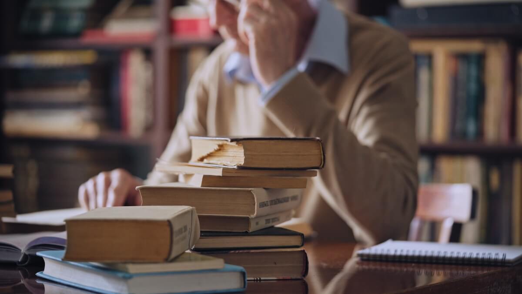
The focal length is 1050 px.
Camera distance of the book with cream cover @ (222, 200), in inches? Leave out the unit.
60.2

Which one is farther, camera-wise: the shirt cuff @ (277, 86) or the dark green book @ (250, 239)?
shirt cuff

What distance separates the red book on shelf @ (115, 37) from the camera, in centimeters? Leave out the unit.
354.7

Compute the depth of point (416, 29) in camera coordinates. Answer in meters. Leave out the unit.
3.042

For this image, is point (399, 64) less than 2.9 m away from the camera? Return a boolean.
True

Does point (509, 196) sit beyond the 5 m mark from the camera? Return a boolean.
False

